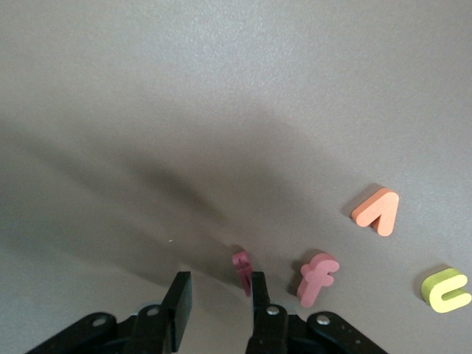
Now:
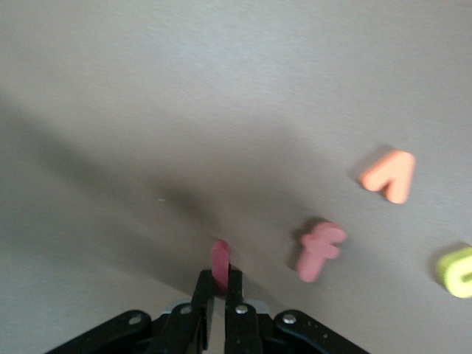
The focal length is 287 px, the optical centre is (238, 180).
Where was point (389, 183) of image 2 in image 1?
[378, 218]
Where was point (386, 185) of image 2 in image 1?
[375, 220]
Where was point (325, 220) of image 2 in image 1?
[321, 252]
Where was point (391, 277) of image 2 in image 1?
[381, 298]
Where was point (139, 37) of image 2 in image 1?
[147, 96]
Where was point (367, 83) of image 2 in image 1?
[357, 131]
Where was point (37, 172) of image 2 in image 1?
[54, 220]
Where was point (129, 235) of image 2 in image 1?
[142, 272]
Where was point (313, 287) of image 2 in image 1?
[312, 310]
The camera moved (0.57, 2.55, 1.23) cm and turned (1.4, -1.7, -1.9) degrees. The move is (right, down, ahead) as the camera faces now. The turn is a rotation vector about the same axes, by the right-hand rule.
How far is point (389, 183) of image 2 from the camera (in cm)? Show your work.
Same point in image 1: (378, 218)
Lens distortion: small
Corrected for the turn = (378, 218) rotated by (-1.4, 1.7, 1.9) degrees = (388, 231)
Shift in y = 231 - 183 = 48 px
Pixels from centre = 231 - 180 = 51 px
Depth = (focal length * move down - pixels from centre * move ahead) / shift = (287 * 2.55 - 51 * 1.23) / 48 = (731.85 - 62.73) / 48 = 669.12 / 48 = 13.9 cm
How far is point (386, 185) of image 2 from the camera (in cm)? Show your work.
Same point in image 1: (375, 220)
Lens distortion: small
Corrected for the turn = (375, 220) rotated by (-1.4, 1.7, 1.9) degrees = (385, 233)
Shift in y = 233 - 185 = 48 px
Pixels from centre = 233 - 180 = 53 px
Depth = (focal length * move down - pixels from centre * move ahead) / shift = (287 * 2.55 - 53 * 1.23) / 48 = (731.85 - 65.19) / 48 = 666.66 / 48 = 13.9 cm
